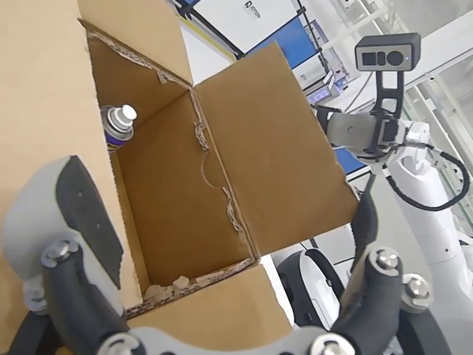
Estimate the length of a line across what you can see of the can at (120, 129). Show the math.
Physical span ≈ 4.2 cm
Opposite edges: (117, 106), (123, 144)
Apparent span = √((123 - 117)² + (144 - 106)²) = 38 px
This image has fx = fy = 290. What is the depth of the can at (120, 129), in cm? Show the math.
Depth = focal length · physical span / apparent span = 290 · 4.2 / 38 = 32.1 cm
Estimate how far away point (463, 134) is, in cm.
715.8
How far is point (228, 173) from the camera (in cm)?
35.0
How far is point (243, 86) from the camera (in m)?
0.362
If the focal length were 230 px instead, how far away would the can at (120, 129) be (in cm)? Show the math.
Depth = focal length · physical span / apparent span = 230 · 4.2 / 38 = 25.4 cm
